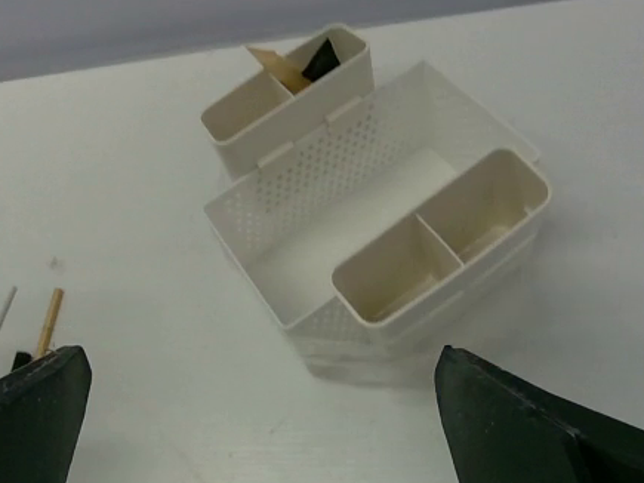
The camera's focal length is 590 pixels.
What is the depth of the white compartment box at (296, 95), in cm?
40.0
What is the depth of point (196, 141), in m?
0.582
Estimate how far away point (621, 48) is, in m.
0.500
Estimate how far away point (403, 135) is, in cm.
47.6
